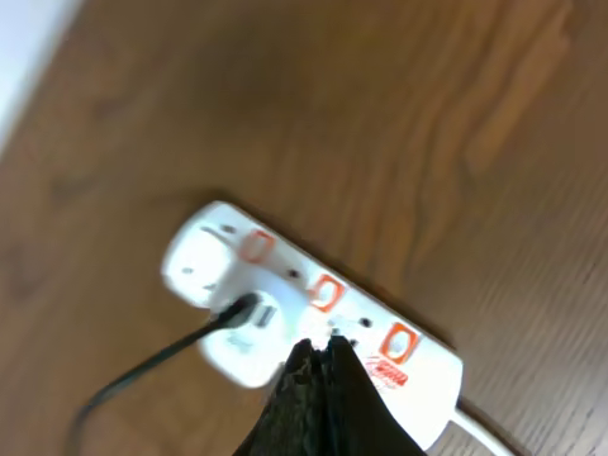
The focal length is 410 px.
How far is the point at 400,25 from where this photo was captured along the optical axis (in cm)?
28.6

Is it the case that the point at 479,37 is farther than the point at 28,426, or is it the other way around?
the point at 28,426

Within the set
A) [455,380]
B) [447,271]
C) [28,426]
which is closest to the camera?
[455,380]

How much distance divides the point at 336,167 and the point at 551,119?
0.142 metres

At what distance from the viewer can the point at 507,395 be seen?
25.6cm

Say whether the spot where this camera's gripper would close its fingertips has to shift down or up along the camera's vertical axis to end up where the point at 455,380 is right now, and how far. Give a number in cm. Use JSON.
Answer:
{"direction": "down", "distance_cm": 5.6}

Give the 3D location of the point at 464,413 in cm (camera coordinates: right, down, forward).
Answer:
(10.1, 11.6, 25.5)

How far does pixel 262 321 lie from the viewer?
0.238 meters

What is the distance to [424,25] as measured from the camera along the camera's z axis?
282 mm

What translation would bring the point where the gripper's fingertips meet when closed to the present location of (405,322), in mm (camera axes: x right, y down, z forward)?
(63, 25, 162)

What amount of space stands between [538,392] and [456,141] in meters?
0.167

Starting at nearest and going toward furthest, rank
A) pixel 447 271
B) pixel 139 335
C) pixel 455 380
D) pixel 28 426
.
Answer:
pixel 455 380
pixel 447 271
pixel 139 335
pixel 28 426

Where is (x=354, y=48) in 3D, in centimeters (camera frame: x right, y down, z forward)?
(3.6, -12.8, 29.2)

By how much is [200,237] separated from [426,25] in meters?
0.213

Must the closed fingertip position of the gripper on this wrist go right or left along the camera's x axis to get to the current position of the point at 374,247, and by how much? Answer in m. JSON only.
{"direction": "right", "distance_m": 0.048}

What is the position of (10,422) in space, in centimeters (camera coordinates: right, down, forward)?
(-25.1, 16.6, 35.1)

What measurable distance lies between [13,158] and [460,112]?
373mm

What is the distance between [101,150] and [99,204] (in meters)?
0.045

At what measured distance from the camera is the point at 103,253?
33.5 centimetres

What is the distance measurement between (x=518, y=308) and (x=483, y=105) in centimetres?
13.4

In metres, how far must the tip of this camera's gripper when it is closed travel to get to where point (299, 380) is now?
0.023

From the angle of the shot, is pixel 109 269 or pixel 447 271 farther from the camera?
pixel 109 269

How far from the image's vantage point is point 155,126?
1.076 ft

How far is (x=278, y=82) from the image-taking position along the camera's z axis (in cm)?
30.5

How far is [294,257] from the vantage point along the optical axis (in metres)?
0.273

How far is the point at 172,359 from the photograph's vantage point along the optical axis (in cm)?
31.6

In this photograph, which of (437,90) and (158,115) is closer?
(437,90)
